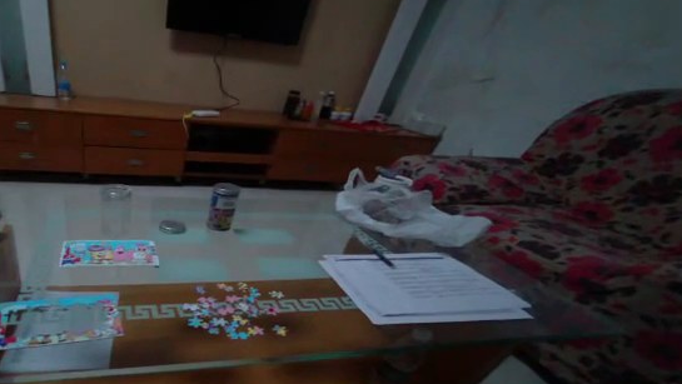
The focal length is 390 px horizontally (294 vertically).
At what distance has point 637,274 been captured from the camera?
1.035 meters

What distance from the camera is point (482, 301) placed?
72.8 cm

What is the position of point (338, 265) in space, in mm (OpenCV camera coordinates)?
(-2, 176, 734)

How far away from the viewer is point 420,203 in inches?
37.55

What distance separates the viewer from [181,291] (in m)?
0.521

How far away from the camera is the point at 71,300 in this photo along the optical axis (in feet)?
1.407

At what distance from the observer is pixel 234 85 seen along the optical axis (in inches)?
82.19

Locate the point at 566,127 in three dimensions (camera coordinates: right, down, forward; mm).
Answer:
(747, -273, 1776)

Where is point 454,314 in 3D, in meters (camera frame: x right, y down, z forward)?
(0.175, 0.261, 0.673)

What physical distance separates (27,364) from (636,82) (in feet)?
7.810

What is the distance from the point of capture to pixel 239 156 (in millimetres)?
2014

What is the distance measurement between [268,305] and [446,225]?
0.523 m

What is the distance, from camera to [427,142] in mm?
2553

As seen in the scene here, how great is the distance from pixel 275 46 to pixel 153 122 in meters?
0.875

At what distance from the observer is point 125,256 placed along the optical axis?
0.569 meters
